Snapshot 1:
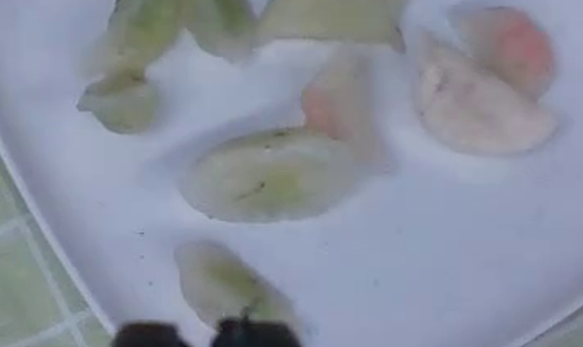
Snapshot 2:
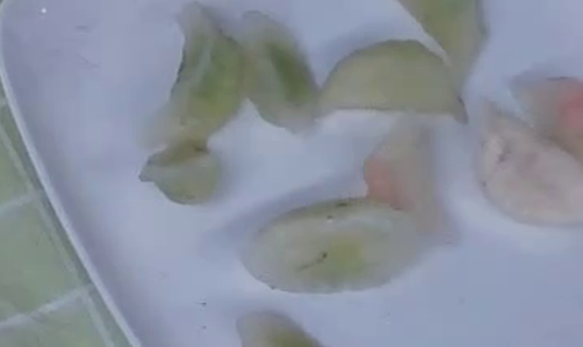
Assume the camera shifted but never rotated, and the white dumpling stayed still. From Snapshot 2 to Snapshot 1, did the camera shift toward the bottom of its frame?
yes
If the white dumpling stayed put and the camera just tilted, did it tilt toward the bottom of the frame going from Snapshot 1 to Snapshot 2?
no
